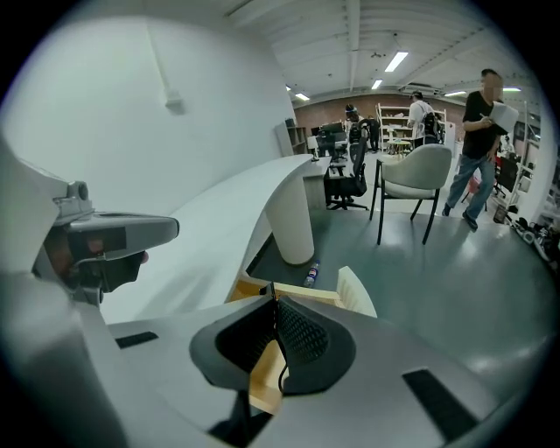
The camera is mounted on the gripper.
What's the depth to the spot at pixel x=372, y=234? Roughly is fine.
The depth is 105 centimetres.
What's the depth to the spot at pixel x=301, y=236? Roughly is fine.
The depth is 88 centimetres.
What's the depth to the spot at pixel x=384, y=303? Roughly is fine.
The depth is 61 centimetres.
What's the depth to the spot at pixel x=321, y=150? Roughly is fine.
The depth is 300 centimetres.
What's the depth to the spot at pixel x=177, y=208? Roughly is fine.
The depth is 57 centimetres.
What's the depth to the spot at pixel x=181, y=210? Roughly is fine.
The depth is 52 centimetres.
